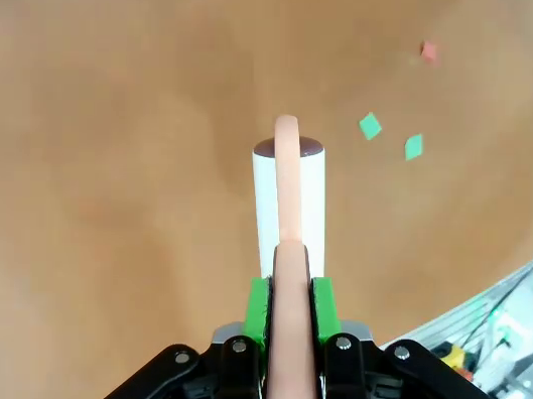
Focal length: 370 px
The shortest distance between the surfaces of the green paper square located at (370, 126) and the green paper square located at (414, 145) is 4.2 centimeters.
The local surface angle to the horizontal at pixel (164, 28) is 0 deg.
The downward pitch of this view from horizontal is 67 deg.
